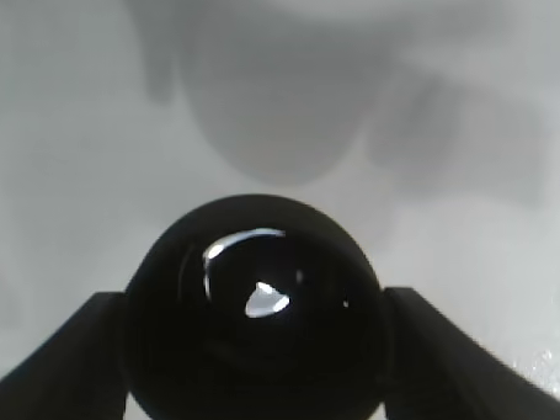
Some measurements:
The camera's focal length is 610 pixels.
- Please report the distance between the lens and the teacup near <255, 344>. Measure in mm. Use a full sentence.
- The teacup near <255, 344> sits 136 mm from the camera.
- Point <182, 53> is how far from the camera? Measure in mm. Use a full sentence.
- The range from the camera to point <182, 53> is 175 mm.
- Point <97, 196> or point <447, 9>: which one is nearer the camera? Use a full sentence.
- Between point <447, 9> and point <97, 196>, the nearer to the camera turns out to be point <447, 9>.
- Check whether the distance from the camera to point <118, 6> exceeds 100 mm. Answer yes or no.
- yes
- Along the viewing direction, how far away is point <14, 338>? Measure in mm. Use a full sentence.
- Judging by eye, point <14, 338> is 210 mm from the camera.
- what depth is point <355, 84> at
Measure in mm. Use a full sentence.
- Point <355, 84> appears at a camera distance of 169 mm.
